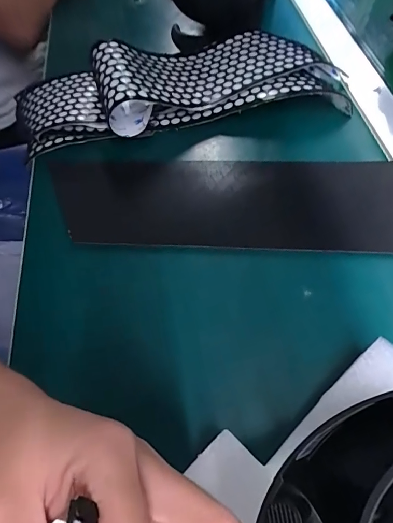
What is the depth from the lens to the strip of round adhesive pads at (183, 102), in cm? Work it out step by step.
Opposite edges: (18, 116), (342, 71)
Actual span across the line of sight ≈ 34.9 cm
Apparent span = √((342 − 18)² + (116 − 71)²) = 327 px
Focal length ≈ 360 px
Distance from the camera = focal length × actual span ÷ apparent span = 360 × 34.9 ÷ 327 = 38.4 cm
